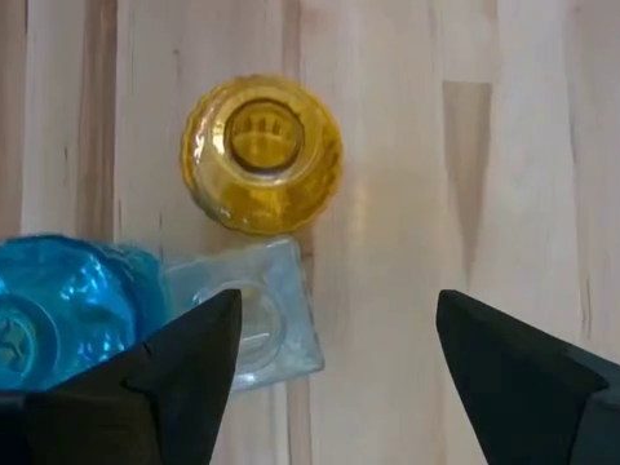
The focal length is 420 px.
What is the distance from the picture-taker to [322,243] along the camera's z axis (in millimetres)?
231

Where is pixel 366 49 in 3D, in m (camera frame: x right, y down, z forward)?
(0.032, -0.106, 0.243)

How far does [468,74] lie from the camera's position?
25.2 centimetres

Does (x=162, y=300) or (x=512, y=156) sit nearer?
(x=162, y=300)

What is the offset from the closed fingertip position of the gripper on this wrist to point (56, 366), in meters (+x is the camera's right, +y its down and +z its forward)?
(-0.079, 0.017, 0.003)

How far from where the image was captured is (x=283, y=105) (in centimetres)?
17.0

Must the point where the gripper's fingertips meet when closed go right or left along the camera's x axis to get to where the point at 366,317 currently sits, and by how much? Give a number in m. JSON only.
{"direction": "right", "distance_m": 0.022}

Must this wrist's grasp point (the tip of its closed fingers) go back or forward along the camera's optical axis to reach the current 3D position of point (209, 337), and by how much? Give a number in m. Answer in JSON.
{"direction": "back", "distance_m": 0.031}

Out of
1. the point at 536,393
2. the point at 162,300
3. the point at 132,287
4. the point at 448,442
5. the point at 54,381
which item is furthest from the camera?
the point at 448,442

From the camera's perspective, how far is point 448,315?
0.098 m

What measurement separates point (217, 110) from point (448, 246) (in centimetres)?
15.0

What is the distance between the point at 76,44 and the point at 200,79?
0.215 feet

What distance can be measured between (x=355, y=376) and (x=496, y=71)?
0.656 ft

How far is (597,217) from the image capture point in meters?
0.259

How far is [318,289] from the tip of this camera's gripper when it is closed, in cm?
12.0

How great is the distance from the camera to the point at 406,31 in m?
0.248

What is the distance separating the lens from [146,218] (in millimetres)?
217

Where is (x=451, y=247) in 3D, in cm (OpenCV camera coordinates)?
(8.2, 0.9, 24.2)

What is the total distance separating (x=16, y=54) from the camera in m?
0.212

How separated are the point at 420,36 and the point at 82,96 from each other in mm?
193

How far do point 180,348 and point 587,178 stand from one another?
0.276 m

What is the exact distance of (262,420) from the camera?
219 millimetres

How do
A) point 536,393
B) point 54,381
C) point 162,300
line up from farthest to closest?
1. point 162,300
2. point 54,381
3. point 536,393

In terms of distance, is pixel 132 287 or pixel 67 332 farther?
pixel 132 287

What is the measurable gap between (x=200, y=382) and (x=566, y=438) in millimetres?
60

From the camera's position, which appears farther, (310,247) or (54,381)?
(310,247)

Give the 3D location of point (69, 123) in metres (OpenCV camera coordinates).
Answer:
(-0.125, -0.056, 0.214)
